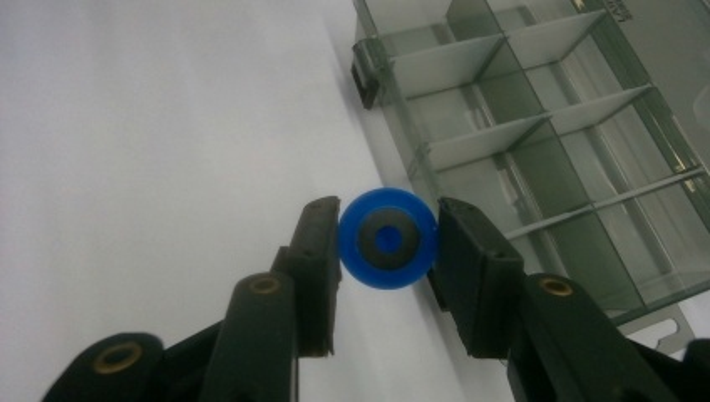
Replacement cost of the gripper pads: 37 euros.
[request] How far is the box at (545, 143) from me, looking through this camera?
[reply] Roughly 18.1 cm
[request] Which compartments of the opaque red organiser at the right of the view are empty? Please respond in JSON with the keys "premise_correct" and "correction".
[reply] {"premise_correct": false, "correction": "The organiser at the right is not opaque red; it is transparent and colourless to greyish."}
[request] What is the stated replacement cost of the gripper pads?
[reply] The stated replacement cost of the gripper pads is 37 euros.
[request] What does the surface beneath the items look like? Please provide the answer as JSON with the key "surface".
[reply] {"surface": "a plain, smooth, whitish surface"}
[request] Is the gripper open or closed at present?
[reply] Closed on an object.
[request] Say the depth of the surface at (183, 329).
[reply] Roughly 16.9 cm
